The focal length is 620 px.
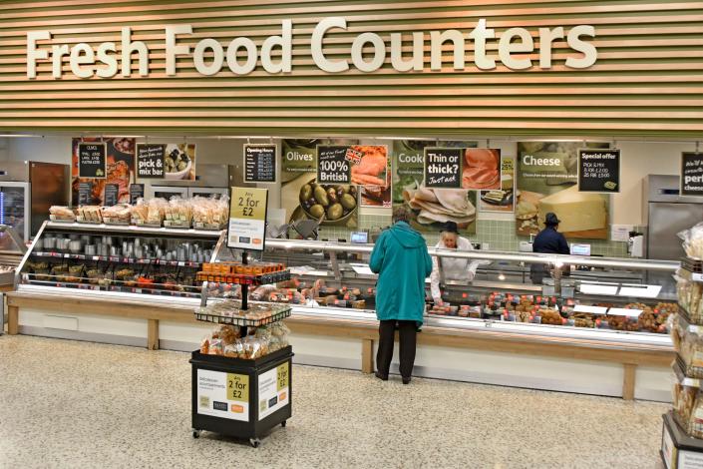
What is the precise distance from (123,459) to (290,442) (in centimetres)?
105

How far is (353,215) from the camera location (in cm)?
1020

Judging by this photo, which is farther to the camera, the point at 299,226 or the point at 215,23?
the point at 299,226

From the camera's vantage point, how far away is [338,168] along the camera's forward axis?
21.2 ft

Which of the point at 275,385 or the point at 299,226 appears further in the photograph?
the point at 299,226

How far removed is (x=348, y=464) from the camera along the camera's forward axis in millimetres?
3771

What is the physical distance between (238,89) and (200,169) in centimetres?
362

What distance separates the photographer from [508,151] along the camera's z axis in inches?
371

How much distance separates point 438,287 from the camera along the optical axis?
6090mm

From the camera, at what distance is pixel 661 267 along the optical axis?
5.21 metres

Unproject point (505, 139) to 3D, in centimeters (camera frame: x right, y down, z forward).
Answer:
(165, -102, 662)

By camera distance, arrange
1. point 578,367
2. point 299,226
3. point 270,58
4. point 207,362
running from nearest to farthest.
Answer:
point 207,362
point 578,367
point 270,58
point 299,226

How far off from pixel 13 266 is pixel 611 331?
22.1 feet

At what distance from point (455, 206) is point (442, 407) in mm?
5370

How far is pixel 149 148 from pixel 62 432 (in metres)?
3.68

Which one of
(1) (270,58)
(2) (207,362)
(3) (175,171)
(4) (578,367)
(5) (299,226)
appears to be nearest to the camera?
(2) (207,362)

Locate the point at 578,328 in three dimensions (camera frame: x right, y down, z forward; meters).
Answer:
(1.96, 0.81, 5.32)

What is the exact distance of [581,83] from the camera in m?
5.42

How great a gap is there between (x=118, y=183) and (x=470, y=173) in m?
6.64

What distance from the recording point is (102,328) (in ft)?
21.9

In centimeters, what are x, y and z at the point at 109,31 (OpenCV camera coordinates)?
(-263, -220, 670)

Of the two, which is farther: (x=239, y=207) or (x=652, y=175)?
(x=652, y=175)

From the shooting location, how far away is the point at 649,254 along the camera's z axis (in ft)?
28.6
